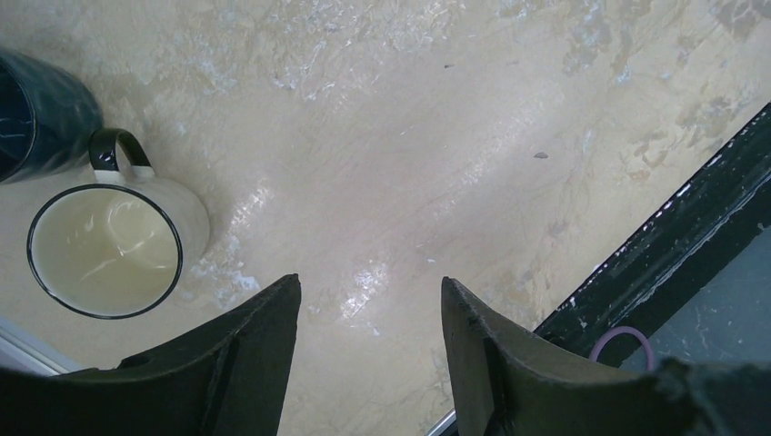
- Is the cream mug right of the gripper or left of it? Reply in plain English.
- Hmm, left.
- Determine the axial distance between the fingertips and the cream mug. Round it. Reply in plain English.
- Close to 11 cm.
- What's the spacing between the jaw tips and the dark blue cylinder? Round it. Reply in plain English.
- Approximately 23 cm.
